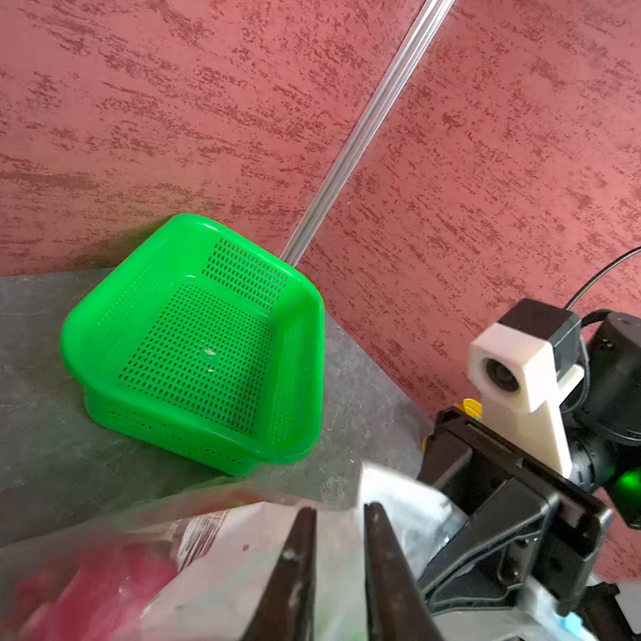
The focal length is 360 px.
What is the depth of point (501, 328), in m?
0.176
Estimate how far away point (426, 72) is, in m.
0.717
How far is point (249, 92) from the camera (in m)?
0.507
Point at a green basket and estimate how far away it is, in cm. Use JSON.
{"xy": [193, 339], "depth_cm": 51.9}
